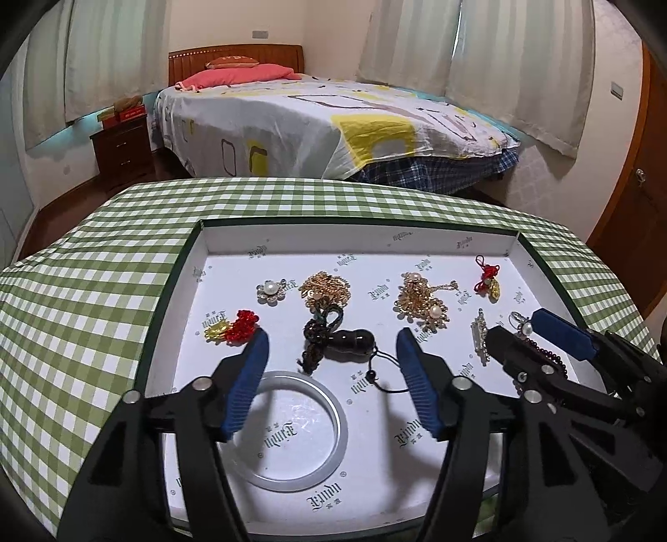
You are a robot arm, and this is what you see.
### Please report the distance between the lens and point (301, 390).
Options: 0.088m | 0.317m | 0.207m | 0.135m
0.135m

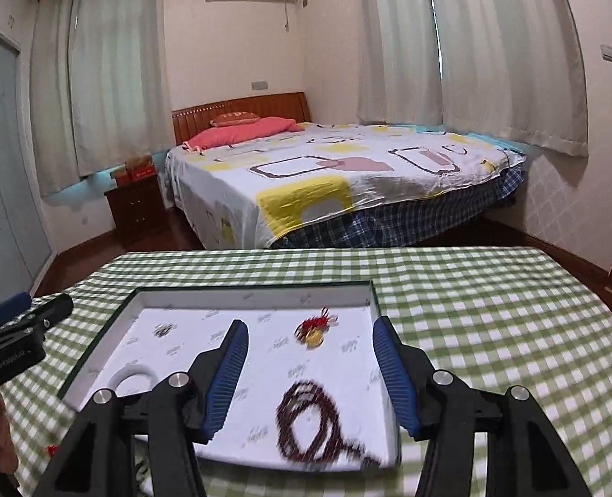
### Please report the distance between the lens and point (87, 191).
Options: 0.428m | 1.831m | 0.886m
1.831m

